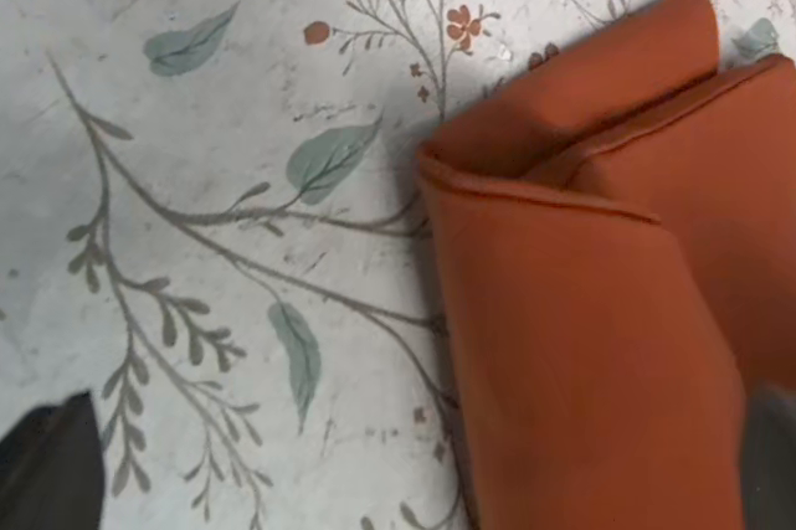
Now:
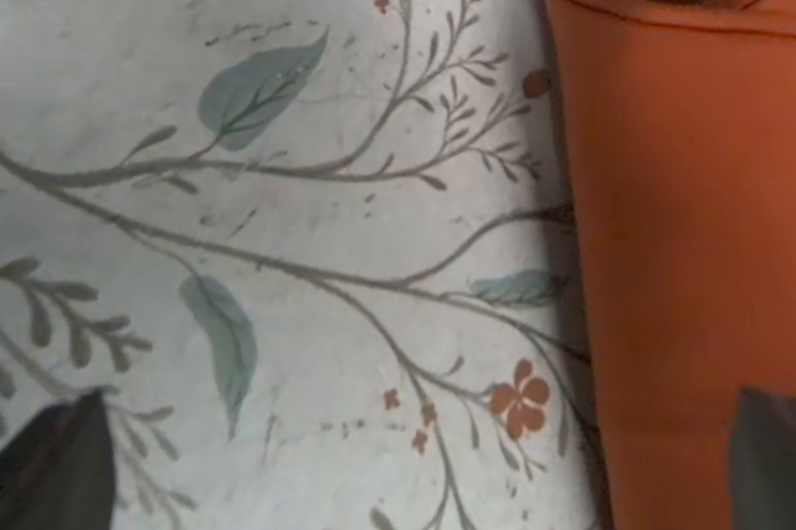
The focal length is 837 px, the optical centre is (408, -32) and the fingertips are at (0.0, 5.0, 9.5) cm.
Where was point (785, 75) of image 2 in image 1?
[719, 173]
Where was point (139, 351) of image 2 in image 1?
[237, 357]
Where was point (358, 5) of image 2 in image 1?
[405, 95]
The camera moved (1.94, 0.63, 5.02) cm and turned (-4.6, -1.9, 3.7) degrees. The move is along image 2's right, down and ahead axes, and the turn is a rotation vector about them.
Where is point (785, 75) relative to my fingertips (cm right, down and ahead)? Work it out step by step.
Same point in image 1: (719, 173)
Lens distortion: small, but non-square pixels can throw off triangulation
Depth by eye ≈ 18.1 cm
Right of the camera = (x − centre x) × depth / focal length = (785 − 408) × 18.1 / 837 = 8.2 cm
Down from the camera = (y − centre y) × depth / focal length = (75 − (-32)) × 18.1 / 837 = 2.3 cm
From the fingertips = (right, down, depth) − fingertips = (8.2, 2.3, 18.1) − (0.0, 5.0, 9.5) = (8.2, -2.7, 8.6) cm
Between the fingers? no
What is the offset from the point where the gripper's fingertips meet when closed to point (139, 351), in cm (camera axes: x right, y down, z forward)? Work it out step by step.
Same point in image 1: (237, 357)
Lens distortion: small
Corrected for the turn = (237, 357) rotated by (4.6, 1.9, -3.7) degrees = (293, 285)
Parallax in x = 293 − 139 = 154 px
Pixels from centre = 293 − 408 = -115 px
Depth = (focal length × move right − pixels from centre × move ahead) / parallax = (837 × 1.94 − (-115) × 5.02) / 154 = (1623.78 − (-577.3)) / 154 = 2201.08 / 154 = 14.3 cm
Right of the camera ≈ -4.6 cm
Down from the camera ≈ 6.1 cm
From the fingertips = (right, down, depth) − fingertips = (-4.6, 6.1, 14.3) − (0.0, 5.0, 9.5) = (-4.6, 1.1, 4.8) cm
Between the fingers? no
